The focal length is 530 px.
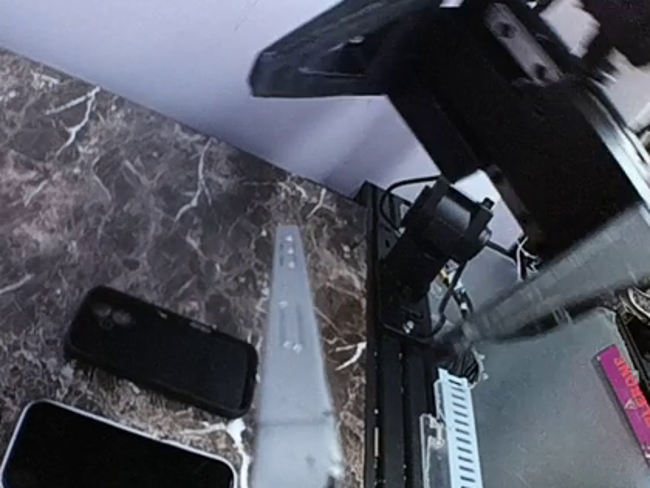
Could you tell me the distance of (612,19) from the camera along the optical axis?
0.126 metres

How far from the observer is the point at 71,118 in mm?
577

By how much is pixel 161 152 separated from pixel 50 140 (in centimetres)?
13.7

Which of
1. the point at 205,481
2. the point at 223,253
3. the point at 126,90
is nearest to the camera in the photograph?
the point at 205,481

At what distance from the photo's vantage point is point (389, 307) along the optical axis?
1.893ft

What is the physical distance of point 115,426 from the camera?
32.0cm

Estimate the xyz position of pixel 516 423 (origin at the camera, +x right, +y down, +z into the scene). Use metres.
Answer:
(0.212, 0.196, 0.538)

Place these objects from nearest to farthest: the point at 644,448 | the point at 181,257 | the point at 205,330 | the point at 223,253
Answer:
the point at 205,330 → the point at 181,257 → the point at 223,253 → the point at 644,448

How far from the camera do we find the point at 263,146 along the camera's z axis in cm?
78.2

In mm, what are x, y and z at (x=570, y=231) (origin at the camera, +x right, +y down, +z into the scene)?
(85, -4, 170)

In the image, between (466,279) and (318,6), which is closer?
(318,6)

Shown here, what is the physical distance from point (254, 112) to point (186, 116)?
104mm

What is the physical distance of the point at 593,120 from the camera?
0.151m

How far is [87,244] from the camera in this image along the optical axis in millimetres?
446

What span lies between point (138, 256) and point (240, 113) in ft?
1.160

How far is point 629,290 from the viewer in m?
0.137

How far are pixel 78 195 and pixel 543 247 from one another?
44.6 cm

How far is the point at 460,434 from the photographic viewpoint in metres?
0.487

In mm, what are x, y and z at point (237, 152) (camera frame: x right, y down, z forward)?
(-116, -122, 694)

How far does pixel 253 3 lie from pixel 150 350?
0.490 m

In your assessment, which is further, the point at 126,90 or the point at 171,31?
the point at 126,90

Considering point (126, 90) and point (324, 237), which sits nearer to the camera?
point (324, 237)

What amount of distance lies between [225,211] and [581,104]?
0.473 meters
